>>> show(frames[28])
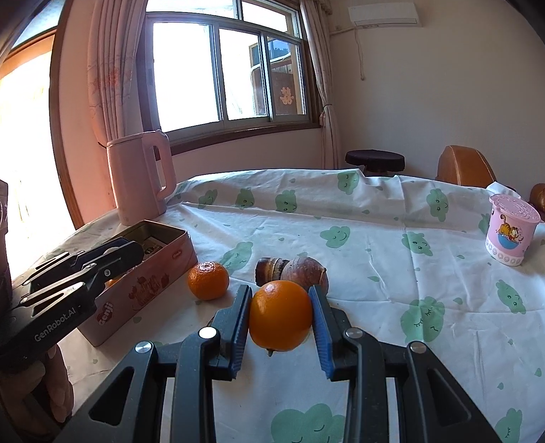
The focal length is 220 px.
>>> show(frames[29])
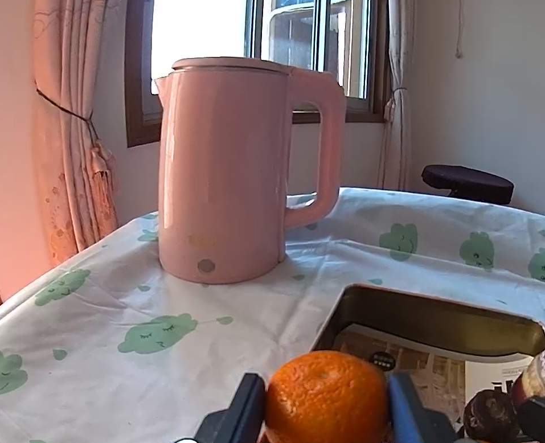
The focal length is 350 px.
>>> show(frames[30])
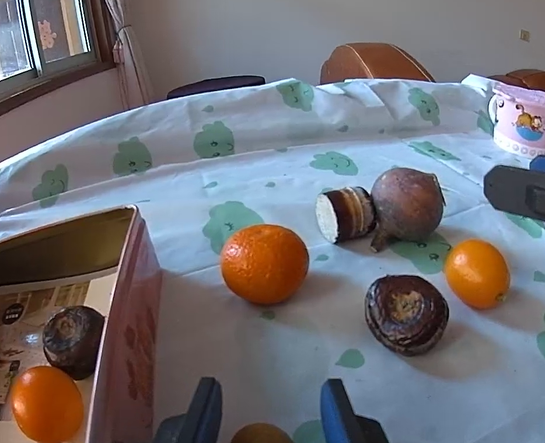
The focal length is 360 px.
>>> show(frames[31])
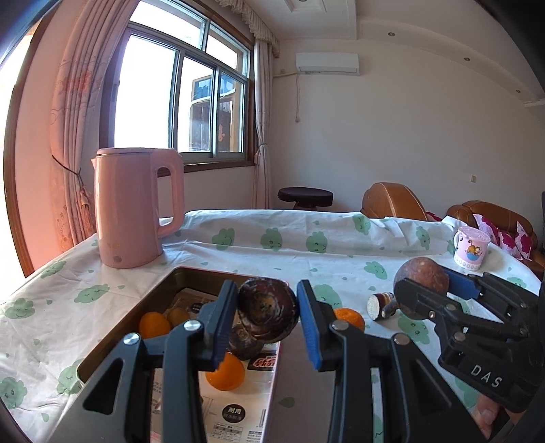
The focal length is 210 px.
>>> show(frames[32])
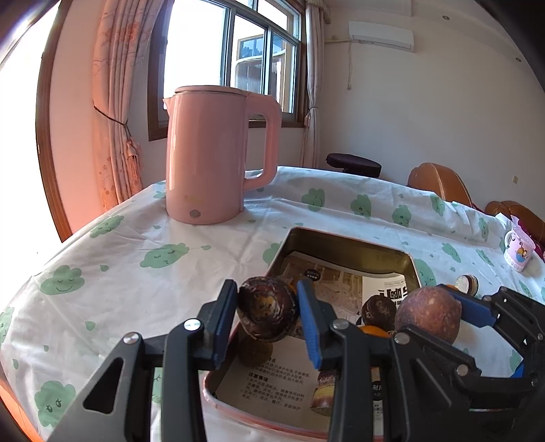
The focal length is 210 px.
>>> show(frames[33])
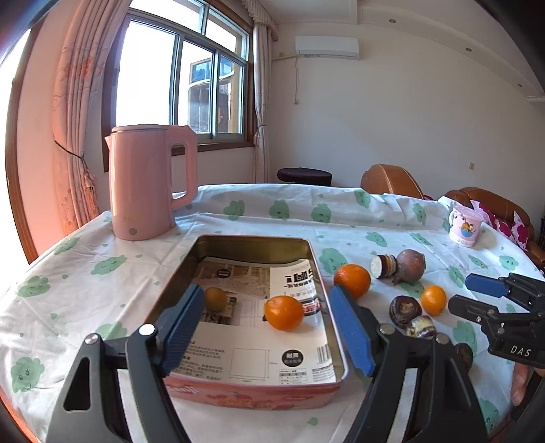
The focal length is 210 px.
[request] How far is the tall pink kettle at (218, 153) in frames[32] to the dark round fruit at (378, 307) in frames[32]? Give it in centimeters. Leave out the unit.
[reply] 28.2
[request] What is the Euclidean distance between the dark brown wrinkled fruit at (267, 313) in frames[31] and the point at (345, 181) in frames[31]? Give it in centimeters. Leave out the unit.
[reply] 253.4
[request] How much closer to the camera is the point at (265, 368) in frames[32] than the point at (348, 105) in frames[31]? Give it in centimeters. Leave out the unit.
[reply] 189.8
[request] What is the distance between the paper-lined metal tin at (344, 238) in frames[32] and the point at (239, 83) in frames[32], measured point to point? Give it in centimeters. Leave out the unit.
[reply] 159.0
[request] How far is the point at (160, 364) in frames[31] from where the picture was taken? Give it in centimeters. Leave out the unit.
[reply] 6.3
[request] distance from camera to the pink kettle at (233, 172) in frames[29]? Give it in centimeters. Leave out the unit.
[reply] 31.9
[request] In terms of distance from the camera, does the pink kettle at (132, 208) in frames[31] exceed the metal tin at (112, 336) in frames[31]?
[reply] Yes
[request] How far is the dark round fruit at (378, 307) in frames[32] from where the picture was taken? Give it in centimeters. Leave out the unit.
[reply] 16.2
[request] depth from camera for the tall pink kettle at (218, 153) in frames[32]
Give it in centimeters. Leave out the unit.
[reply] 28.5
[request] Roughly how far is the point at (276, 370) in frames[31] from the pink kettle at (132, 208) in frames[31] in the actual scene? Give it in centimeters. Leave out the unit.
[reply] 33.2
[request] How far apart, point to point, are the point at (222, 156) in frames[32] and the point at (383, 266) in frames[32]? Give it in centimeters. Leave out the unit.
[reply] 26.8
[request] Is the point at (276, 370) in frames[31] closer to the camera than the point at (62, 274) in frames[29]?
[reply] Yes
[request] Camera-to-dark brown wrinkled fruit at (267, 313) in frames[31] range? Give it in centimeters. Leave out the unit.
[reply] 11.0
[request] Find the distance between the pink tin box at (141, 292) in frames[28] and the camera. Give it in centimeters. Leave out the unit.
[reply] 21.5
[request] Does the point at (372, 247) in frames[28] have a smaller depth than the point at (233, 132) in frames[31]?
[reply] Yes
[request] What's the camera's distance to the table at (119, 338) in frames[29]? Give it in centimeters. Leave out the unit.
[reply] 25.3
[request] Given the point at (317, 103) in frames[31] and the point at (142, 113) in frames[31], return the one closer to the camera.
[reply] point at (142, 113) in frames[31]
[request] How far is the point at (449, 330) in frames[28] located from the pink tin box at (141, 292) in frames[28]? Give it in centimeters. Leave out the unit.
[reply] 33.1
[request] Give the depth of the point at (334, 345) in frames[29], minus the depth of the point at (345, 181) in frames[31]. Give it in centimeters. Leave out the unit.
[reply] -212.0
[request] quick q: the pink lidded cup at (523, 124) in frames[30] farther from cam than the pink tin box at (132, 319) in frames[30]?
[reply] Yes
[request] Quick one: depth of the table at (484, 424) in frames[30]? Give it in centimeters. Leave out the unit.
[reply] 11.1
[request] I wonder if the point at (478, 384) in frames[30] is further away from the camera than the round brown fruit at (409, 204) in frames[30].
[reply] No
